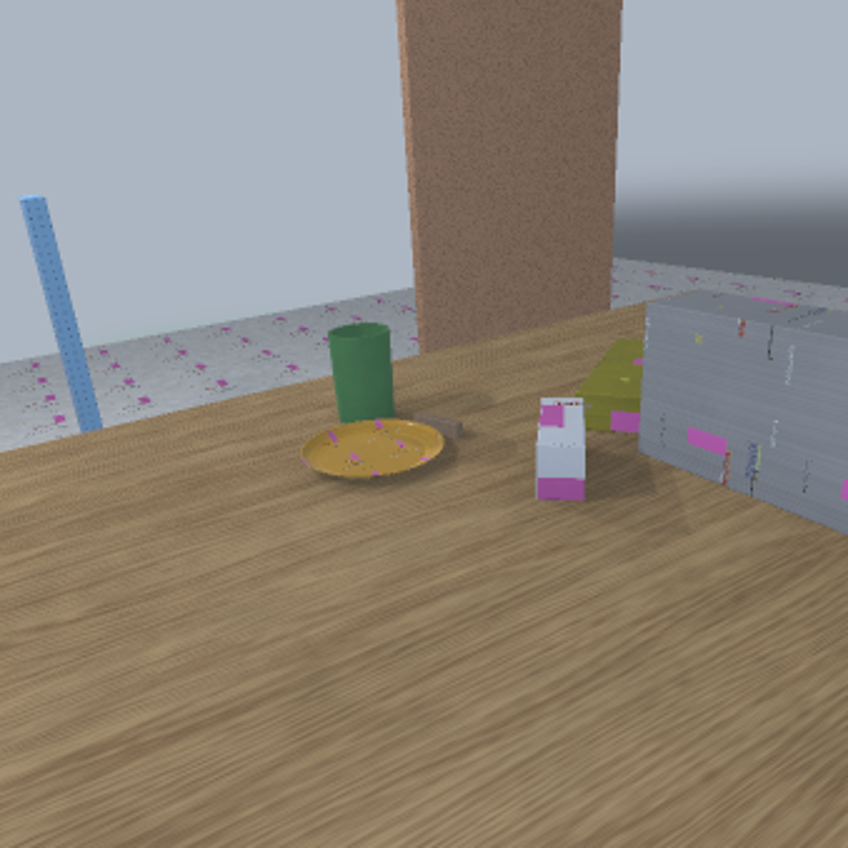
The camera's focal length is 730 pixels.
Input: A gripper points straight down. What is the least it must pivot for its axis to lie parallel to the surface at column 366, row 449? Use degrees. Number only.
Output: 90
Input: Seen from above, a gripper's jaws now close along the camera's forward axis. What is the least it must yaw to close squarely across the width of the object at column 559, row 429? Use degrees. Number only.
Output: 80
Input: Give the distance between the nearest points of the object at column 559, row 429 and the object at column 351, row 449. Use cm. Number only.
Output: 9.1
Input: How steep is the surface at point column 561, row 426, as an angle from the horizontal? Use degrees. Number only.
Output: 0
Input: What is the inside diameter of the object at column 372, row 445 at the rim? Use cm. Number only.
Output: 13.7
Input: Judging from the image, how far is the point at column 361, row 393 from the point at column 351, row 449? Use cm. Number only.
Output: 7.4
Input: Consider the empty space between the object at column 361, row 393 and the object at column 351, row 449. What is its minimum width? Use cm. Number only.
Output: 1.2
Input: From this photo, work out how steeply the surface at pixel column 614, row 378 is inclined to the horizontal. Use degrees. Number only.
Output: 0
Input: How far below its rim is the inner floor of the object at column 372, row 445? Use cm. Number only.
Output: 0.9
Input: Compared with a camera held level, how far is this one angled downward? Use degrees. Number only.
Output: 21
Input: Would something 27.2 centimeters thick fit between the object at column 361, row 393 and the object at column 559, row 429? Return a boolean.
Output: false
